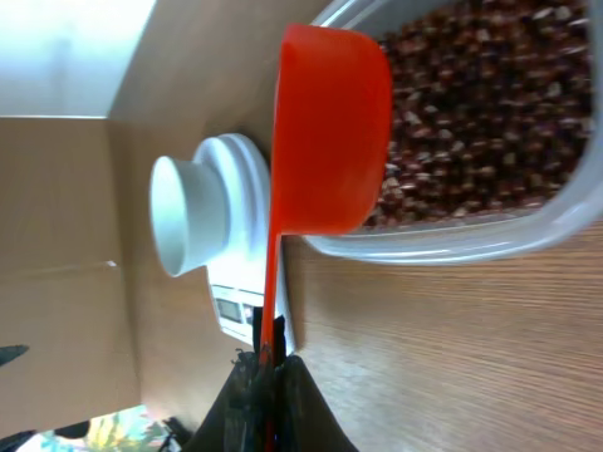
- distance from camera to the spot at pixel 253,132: 16.4 inches
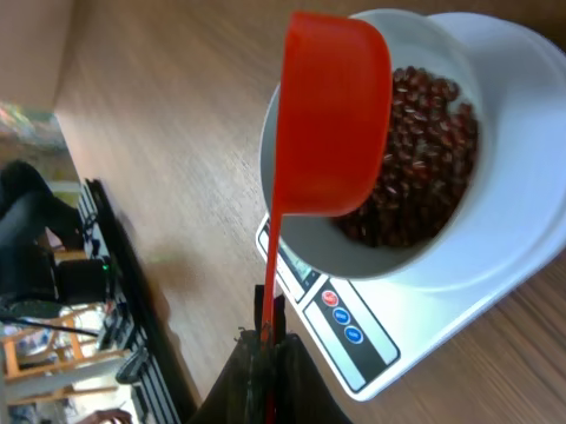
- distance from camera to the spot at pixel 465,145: 7.0 inches
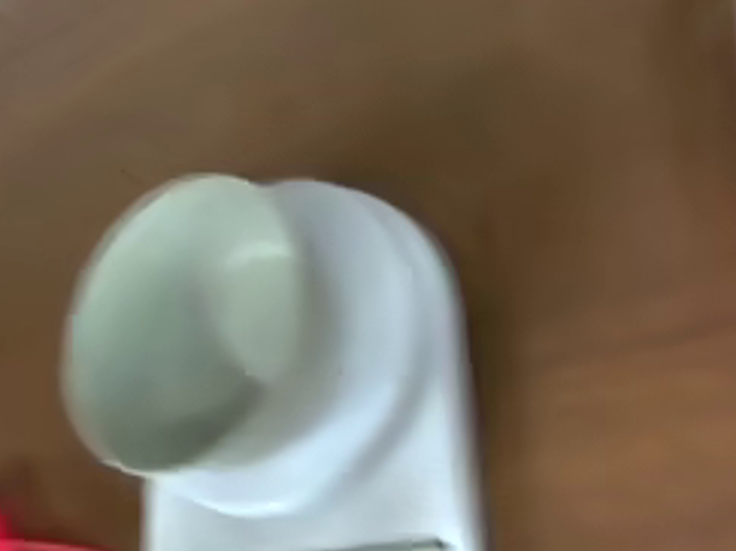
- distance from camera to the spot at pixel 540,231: 15.8 inches
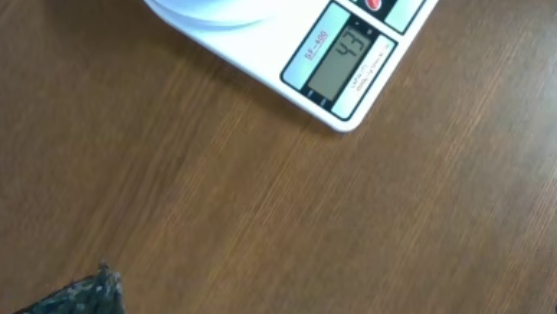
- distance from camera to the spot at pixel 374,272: 12.4 inches
